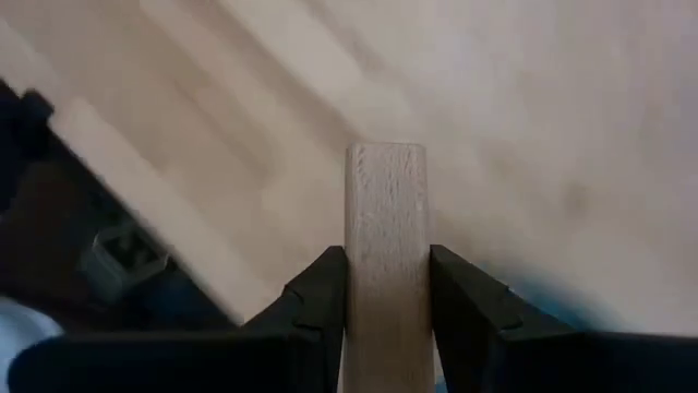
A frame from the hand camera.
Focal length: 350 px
- At what distance from the camera does the surface at (648, 122) appear (millimeters)?
= 215
- At what distance from the camera does the surface at (41, 163) appear (millimeters)?
= 310
- At what distance from the camera does the tan wood block at (385, 235) appear (millimeters)?
= 94
- At what distance from the camera does the surface at (388, 312) appear (millimeters)?
= 88
- At what distance from the camera does the surface at (517, 126) appear (millimeters)?
= 230
- At what distance from the camera does the surface at (205, 283) appear (millimeters)?
= 295
- At what distance from the camera does the surface at (112, 18) appear (millimeters)?
= 274
- The surface at (360, 335) is how far from the camera (millimeters)?
= 87
